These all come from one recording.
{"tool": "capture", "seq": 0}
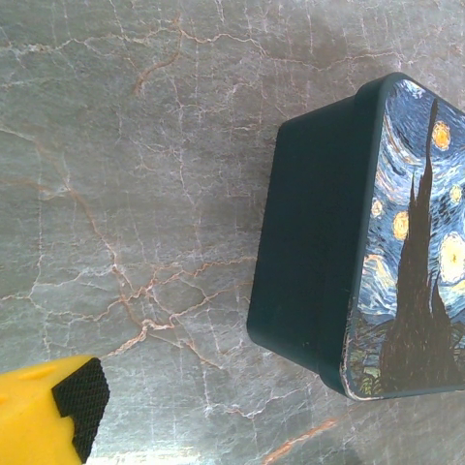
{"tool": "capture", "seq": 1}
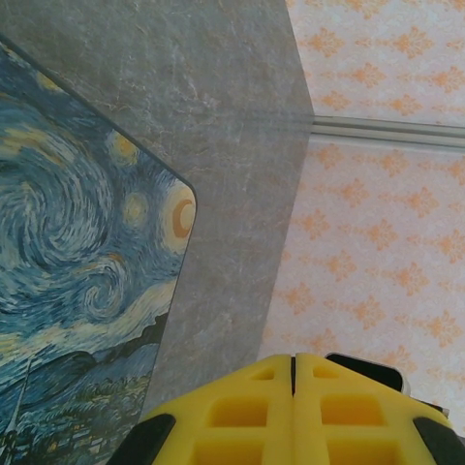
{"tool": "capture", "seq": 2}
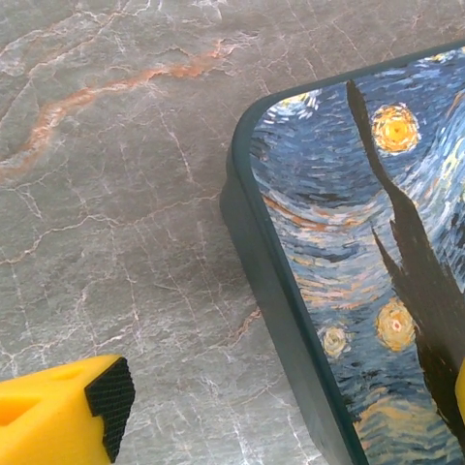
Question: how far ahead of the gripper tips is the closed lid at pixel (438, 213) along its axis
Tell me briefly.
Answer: That'd be 17 mm.

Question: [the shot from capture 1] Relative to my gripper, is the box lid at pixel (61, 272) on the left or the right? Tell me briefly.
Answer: The box lid at pixel (61, 272)? left.

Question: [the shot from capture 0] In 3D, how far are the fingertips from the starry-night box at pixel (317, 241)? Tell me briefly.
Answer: Roughly 74 mm.

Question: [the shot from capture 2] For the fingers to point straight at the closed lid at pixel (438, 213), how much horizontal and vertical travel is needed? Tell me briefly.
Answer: Adjust 35 mm right and 36 mm up.

